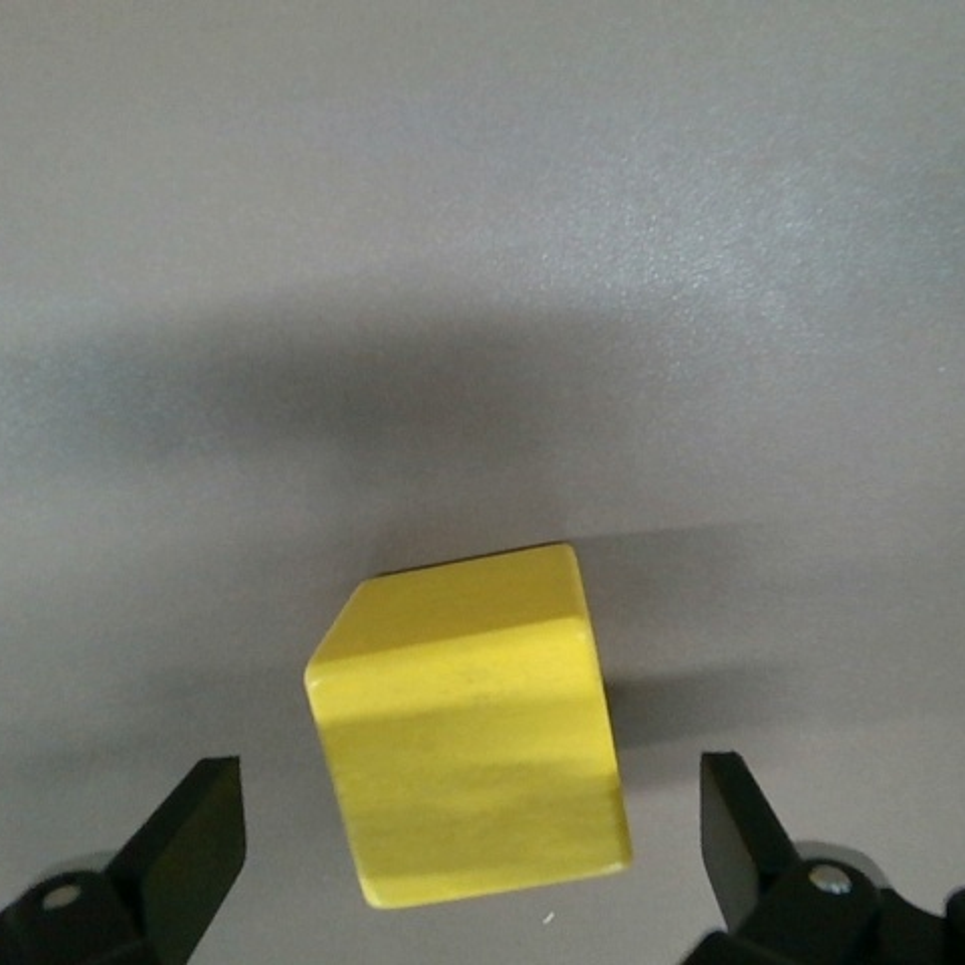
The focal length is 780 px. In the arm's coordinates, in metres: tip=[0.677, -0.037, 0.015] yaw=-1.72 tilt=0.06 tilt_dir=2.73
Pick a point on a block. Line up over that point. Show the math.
Block: at (477, 730)
Spot straight below the gripper: (472, 768)
Offset right in the picture ≈ 0.004 m
Offset up in the picture ≈ 0.022 m
Picture right, in the arm's axes = (cos(yaw), sin(yaw)) = (cos(-1.72), sin(-1.72)) = (-0.149, -0.989)
Picture up, in the arm's axes = (-sin(yaw), cos(yaw)) = (0.989, -0.149)
Move = offset right × picture right + offset up × picture up = 0.004 × (-0.149, -0.989) + 0.022 × (0.989, -0.149) = (0.021, -0.007) m
Goal = tip + move = (0.677, -0.037) + (0.021, -0.007) = (0.698, -0.044) m
Length of the move = √(0.021² + (-0.007)²) = 0.022 m
Lined up to begin with (within 0.02 m)? 0.022 ≥ 0.02, so no
